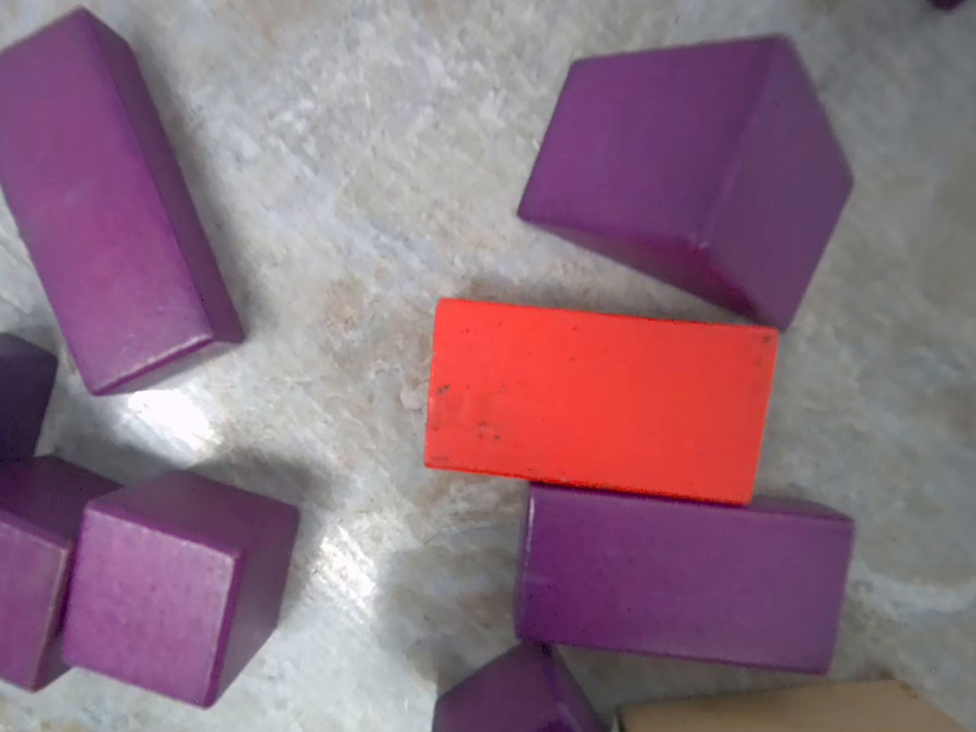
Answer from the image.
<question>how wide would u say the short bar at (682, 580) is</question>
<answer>2.8 cm</answer>
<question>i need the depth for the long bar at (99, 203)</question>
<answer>10.3 cm</answer>
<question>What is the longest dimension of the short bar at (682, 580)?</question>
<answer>5.9 cm</answer>
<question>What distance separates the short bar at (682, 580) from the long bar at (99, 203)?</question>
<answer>12.3 cm</answer>
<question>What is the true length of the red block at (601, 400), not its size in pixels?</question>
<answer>6.0 cm</answer>
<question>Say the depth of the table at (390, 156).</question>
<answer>11.3 cm</answer>
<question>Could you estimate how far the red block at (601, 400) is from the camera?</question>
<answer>10.2 cm</answer>
